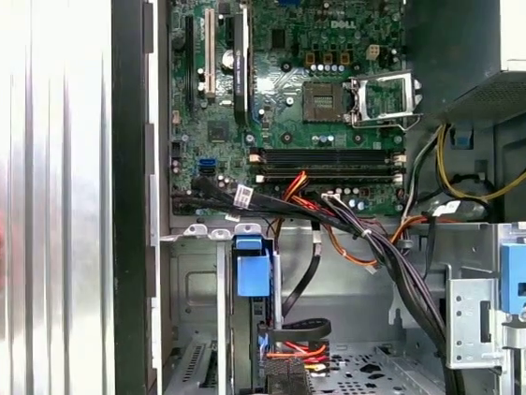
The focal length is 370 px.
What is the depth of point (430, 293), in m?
0.30
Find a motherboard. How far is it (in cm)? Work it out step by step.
Position in the image: (288, 86)
Edge pixels: (172, 106), (412, 108)
Span in pixels = sqrt((412 - 172)^2 + (108 - 106)^2) = 240 px
Real span ≈ 24.4 cm
Distance from the camera = focal length * real span / span in pixels = 370 * 24.4 / 240 = 37.6 cm
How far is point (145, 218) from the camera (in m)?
0.23
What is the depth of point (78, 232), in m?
0.39
